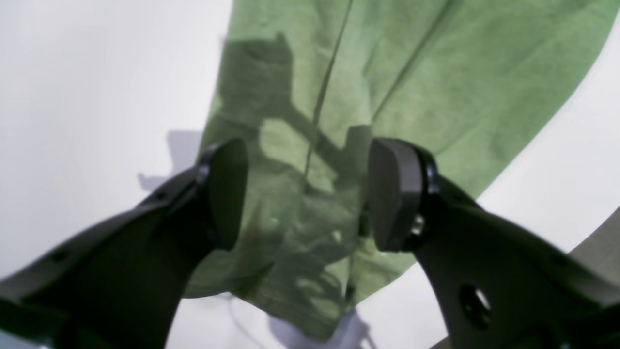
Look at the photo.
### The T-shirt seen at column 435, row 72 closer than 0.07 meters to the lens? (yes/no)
no

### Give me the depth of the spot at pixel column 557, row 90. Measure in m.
0.131

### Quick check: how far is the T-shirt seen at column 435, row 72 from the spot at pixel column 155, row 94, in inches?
6.4

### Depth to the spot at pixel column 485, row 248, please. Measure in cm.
6.3

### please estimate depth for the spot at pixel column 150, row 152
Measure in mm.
173

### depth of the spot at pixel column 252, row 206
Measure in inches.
6.8

